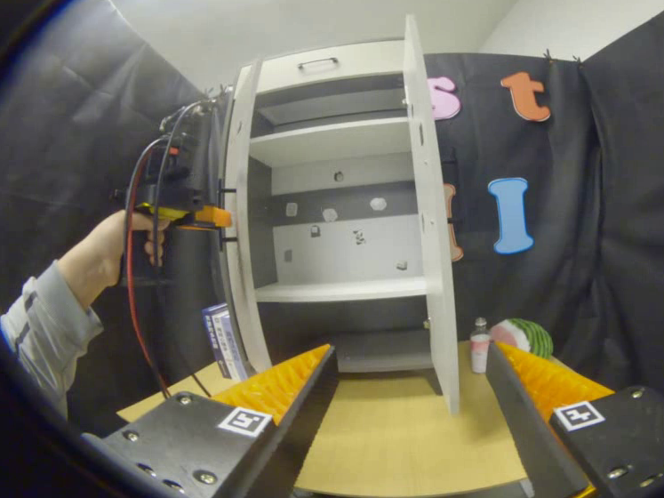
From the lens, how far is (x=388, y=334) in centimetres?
89.0

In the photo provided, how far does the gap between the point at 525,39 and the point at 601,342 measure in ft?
7.201

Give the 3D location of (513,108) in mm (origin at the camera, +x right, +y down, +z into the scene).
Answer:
(671, -628, 816)

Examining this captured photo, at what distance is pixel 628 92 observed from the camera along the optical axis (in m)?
0.435

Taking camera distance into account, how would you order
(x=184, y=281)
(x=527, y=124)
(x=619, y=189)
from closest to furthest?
(x=619, y=189), (x=527, y=124), (x=184, y=281)

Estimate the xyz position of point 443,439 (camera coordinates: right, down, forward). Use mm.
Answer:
(179, 436, 414)

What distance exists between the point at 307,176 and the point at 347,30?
1.973m

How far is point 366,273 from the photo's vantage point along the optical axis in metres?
0.924

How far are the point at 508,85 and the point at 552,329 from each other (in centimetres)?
118.2

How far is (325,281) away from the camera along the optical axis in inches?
37.85

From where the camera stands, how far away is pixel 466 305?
96.7 centimetres

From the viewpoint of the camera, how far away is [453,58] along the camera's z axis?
0.901 m

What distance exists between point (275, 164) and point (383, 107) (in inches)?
16.61

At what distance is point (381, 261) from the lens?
2.983 feet

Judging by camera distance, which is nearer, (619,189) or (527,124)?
(619,189)

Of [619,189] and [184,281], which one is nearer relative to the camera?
[619,189]

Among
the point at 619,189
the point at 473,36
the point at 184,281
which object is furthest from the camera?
the point at 473,36

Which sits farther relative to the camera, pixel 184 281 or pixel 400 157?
pixel 184 281

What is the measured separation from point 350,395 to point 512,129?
45.53 inches

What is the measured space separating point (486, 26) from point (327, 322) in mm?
2943

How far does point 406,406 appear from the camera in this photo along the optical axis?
22.36 inches

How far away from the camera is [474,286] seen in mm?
950

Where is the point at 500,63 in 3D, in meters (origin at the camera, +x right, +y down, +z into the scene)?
(0.668, -0.926, 0.823)
